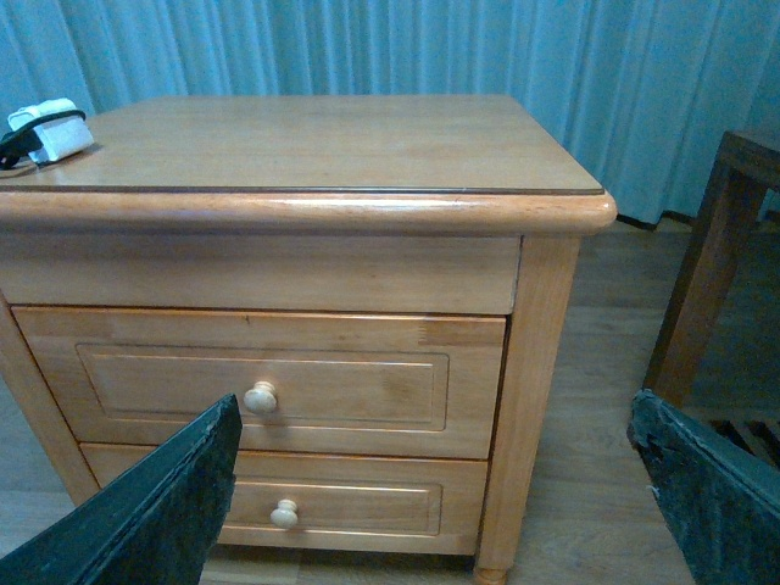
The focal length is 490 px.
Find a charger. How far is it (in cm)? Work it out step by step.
Location: (50, 132)
Opposite edges: (31, 105), (50, 164)
Size in pixels = √((50 − 31)² + (164 − 105)²) = 62 px
True size ≈ 4.0 cm
Depth = focal length × true size / size in pixels = 490 × 4.0 / 62 = 31.6 cm
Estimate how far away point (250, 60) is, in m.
1.070
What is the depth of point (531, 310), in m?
0.327
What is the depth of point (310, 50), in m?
1.066
